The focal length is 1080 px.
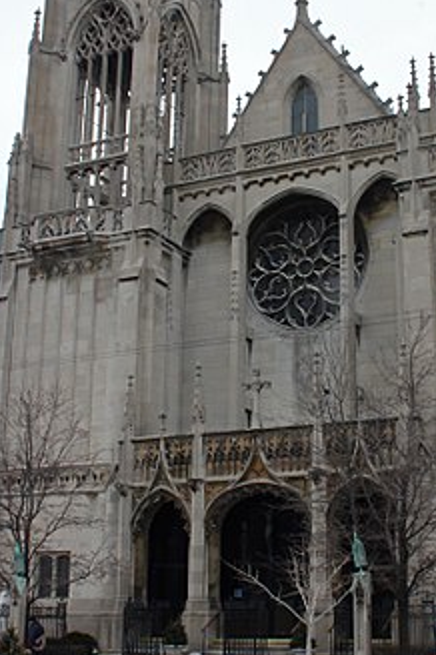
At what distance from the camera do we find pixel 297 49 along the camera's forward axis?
4042cm

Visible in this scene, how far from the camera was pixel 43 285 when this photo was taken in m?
39.6

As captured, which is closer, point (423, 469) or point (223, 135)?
point (423, 469)

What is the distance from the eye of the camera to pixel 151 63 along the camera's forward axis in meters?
40.6

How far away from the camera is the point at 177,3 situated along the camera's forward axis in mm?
43742

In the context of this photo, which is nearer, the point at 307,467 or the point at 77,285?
the point at 307,467

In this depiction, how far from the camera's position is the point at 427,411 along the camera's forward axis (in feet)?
99.4

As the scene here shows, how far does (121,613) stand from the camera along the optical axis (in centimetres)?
3319

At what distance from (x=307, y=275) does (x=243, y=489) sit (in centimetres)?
890

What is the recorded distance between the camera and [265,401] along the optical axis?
37014 mm

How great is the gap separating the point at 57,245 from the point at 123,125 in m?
6.81

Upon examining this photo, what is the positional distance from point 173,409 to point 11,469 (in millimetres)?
5986

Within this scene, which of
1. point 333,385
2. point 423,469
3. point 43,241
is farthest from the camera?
point 43,241

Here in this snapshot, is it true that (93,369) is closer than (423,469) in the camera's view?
No

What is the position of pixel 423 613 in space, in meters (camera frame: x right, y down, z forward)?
(5.01, 6.99, 26.32)

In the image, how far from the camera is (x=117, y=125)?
43044mm

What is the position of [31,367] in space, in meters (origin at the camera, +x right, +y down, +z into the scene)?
(-6.58, 1.40, 38.65)

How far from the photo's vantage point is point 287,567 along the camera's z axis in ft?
104

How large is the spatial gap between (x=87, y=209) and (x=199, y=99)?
28.5 feet

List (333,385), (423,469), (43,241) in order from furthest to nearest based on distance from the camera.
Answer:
(43,241), (333,385), (423,469)

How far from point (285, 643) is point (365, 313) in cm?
1104

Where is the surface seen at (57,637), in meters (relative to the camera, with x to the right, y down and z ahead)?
(-4.81, 9.28, 32.97)

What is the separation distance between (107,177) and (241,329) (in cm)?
888
